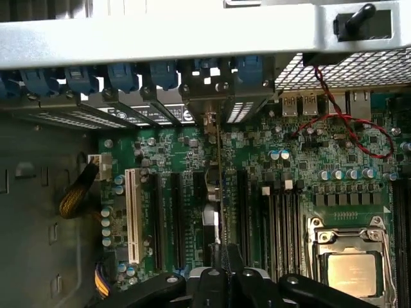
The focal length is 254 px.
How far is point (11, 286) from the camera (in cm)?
14.4
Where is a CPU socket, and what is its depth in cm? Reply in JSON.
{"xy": [350, 262], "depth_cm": 22.8}
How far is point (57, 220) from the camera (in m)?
0.188
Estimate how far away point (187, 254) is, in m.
0.240
